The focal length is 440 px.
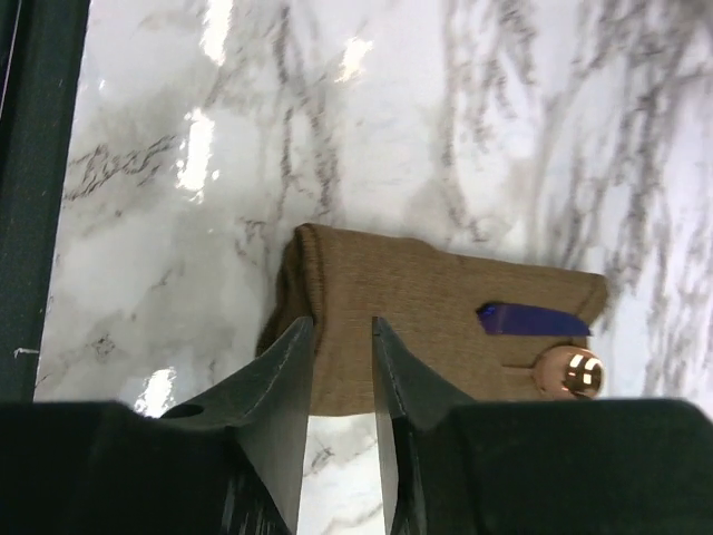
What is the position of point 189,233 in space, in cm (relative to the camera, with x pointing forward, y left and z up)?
(17.3, 6.7, 1.4)

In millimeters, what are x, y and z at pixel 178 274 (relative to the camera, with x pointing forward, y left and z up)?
(172, 71, -2)

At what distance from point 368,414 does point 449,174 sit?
0.454 feet

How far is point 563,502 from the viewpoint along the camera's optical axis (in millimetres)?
29

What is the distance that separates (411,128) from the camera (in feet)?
0.74

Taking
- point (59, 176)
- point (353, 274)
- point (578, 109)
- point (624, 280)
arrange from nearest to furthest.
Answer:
point (59, 176)
point (353, 274)
point (578, 109)
point (624, 280)

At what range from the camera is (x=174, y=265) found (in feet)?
0.56

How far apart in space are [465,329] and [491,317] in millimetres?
32

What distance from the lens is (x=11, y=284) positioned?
14.4cm

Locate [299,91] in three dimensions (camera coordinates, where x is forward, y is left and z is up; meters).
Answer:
(0.190, 0.026, 0.077)

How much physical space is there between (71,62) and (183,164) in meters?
0.05

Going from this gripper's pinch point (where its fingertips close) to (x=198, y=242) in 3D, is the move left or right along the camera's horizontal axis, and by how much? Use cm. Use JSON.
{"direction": "left", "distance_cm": 5.8}

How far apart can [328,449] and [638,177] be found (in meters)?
0.33

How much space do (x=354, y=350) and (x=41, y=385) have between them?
0.382 feet

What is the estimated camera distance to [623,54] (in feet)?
1.06

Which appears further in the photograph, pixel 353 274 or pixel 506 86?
pixel 506 86

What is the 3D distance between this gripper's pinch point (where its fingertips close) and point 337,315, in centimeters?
3.1

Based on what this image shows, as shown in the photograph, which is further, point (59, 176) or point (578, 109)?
point (578, 109)

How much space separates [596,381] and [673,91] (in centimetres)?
26.8

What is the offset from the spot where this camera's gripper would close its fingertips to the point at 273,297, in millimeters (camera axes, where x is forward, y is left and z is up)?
(46, 32, 8)

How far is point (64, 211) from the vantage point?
0.15m

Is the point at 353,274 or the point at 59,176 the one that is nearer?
the point at 59,176

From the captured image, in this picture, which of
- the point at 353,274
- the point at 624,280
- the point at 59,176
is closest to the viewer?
the point at 59,176

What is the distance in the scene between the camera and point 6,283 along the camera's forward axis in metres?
0.14

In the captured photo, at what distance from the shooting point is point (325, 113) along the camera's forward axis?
19.8 cm

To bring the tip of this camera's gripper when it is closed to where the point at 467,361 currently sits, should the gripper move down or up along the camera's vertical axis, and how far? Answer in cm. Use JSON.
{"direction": "down", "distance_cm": 2.8}

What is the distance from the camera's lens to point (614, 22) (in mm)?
312
